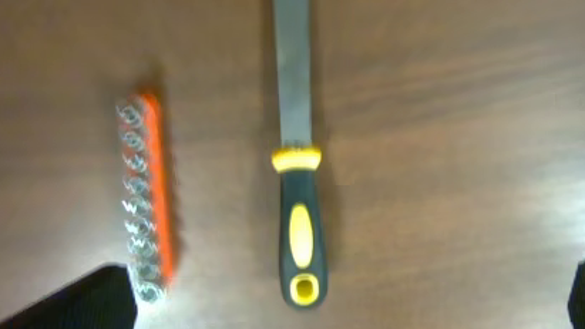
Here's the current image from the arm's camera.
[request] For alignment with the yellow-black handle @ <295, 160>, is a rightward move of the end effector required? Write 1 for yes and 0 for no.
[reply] 0
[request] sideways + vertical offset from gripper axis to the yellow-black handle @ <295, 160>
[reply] 3.2 cm to the left, 5.3 cm down
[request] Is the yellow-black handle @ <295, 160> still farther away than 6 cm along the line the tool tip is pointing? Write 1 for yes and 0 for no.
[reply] 1
